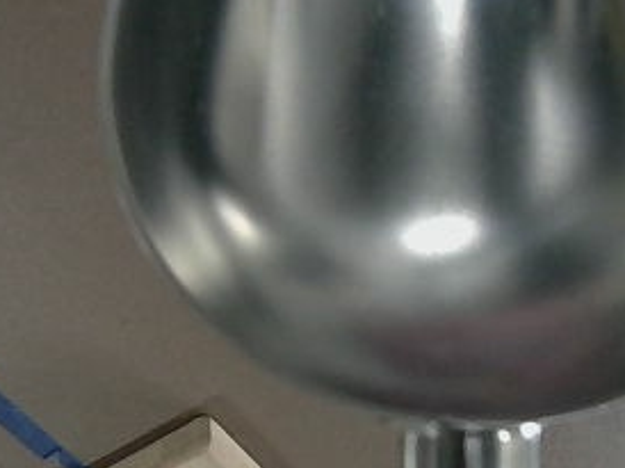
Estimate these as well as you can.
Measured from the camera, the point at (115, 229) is 13.5 inches away.
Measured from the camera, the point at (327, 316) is 3.8 inches away.
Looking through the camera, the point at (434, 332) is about 3.7 inches away.
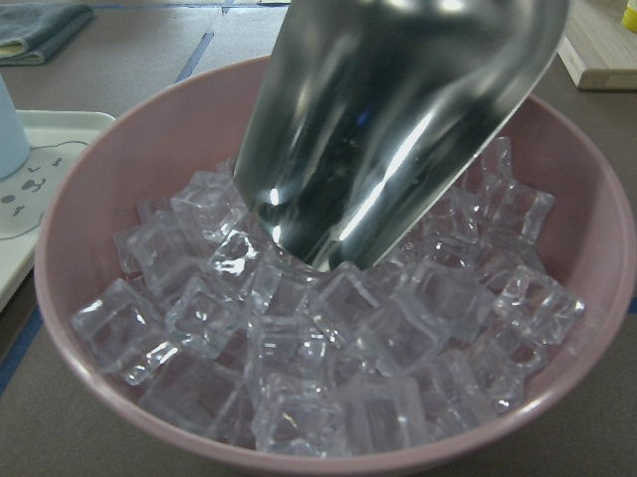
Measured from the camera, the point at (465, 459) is 7.5 inches away.
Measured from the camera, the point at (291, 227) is 7.2 inches away.
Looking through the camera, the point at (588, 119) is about 13.7 inches away.
